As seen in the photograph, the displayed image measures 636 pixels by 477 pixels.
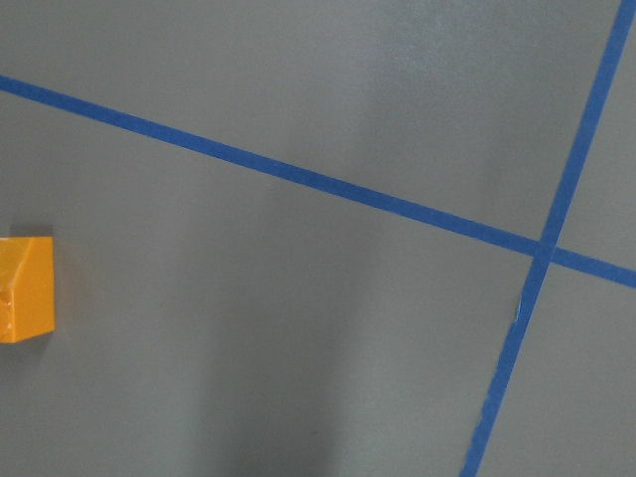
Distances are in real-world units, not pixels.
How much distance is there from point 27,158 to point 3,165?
0.059 feet

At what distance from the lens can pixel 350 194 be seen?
289 mm

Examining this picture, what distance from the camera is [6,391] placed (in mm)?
313

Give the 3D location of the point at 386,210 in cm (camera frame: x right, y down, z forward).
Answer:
(4.2, -1.7, 28.7)

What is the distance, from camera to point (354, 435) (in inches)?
11.50

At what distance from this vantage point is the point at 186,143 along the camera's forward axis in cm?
29.7

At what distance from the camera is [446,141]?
283 millimetres

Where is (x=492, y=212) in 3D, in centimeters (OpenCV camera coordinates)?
(10.6, -1.5, 28.1)

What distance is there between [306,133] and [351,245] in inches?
3.01

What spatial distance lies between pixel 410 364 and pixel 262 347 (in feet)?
0.310

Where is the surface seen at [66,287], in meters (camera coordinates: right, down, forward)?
(-0.169, 0.034, 0.307)

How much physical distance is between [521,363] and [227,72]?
0.259 meters

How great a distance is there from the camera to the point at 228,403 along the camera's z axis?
29.9cm

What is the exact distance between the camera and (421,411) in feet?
0.945

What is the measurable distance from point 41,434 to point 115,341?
85mm

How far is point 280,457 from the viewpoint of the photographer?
29.7 cm

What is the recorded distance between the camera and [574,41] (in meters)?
0.275

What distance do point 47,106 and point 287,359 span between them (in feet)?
0.758

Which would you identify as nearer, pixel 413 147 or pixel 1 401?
pixel 413 147

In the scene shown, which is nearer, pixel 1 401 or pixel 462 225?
pixel 462 225
